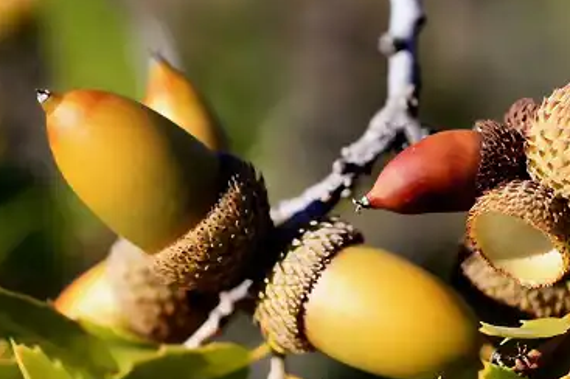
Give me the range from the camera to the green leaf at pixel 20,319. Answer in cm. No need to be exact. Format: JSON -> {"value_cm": 19}
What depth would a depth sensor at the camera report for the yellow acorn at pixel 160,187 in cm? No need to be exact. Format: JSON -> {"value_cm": 18}
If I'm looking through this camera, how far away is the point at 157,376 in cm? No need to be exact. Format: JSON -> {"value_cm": 18}
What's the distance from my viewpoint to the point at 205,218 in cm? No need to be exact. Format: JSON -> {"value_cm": 19}
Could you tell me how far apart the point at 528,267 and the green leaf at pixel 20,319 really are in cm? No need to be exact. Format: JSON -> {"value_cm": 6}
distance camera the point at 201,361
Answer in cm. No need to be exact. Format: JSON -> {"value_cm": 19}
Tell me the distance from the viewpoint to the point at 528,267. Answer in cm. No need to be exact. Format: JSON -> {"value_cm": 18}
